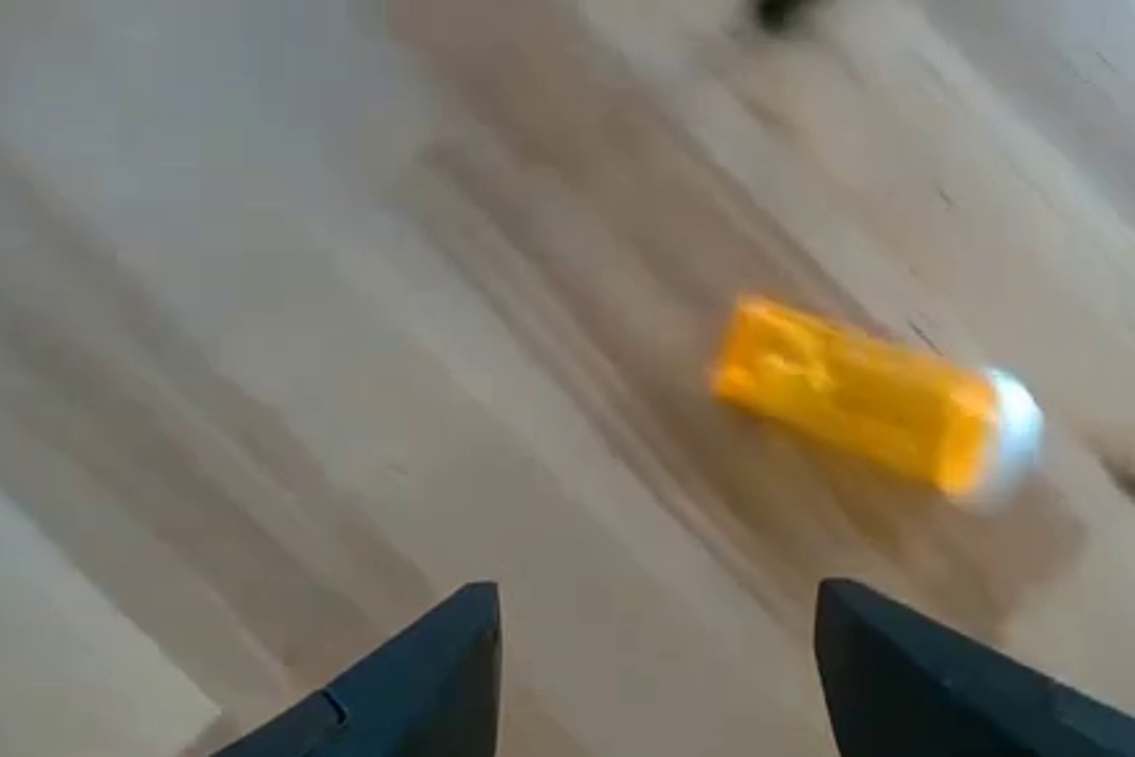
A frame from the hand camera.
<question>Estimate the yellow medicine bottle's real width, not how big it looks in the image. Reply in plain English.</question>
<answer>2.4 cm, roughly.</answer>
<question>Check the length of the yellow medicine bottle. Reply in plain English.</question>
<answer>Looks like 7.8 cm.</answer>
<question>I'd like the distance from the camera to the white cap. Reply in plain English.</question>
<answer>I'd estimate 19.1 cm.</answer>
